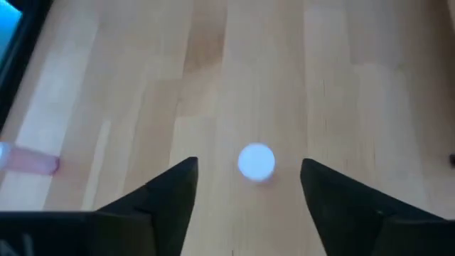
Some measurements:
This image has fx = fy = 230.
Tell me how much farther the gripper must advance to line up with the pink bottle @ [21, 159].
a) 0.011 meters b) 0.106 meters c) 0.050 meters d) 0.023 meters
b
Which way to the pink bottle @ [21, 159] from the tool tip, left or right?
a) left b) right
a
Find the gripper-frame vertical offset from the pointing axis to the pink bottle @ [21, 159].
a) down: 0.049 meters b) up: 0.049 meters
a
